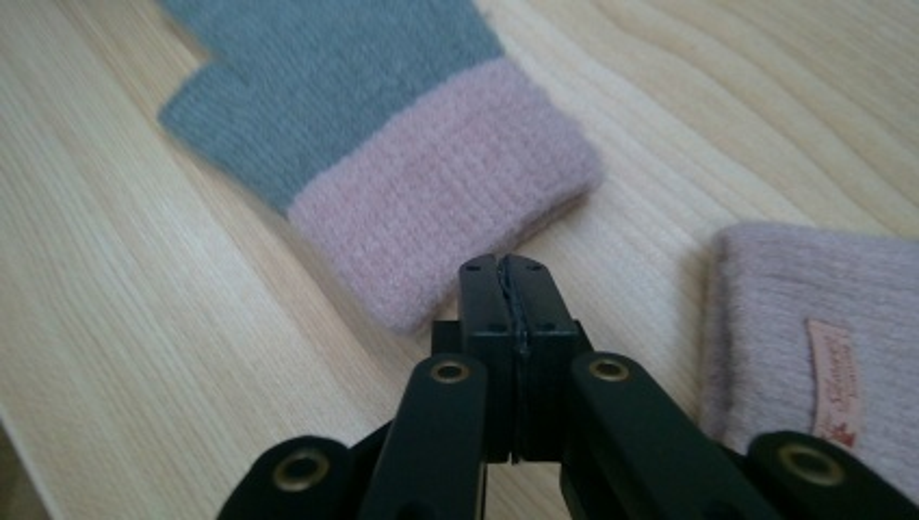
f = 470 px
(1) which direction does the pink cloth at (473, 165) need to be dragged to reach the grey-and-pink knitted sock at (811, 321), right or left?
Solution: right
(2) To be placed on the grey-and-pink knitted sock at (811, 321), does the pink cloth at (473, 165) have to go down or up in the frame?
Solution: down
